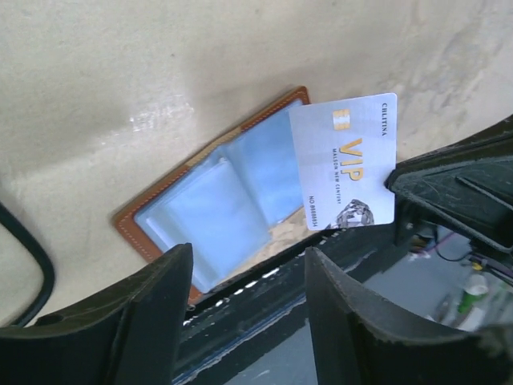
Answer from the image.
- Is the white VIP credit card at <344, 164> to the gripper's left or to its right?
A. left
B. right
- B. right
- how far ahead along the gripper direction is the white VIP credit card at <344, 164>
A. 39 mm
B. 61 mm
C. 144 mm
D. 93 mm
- B. 61 mm
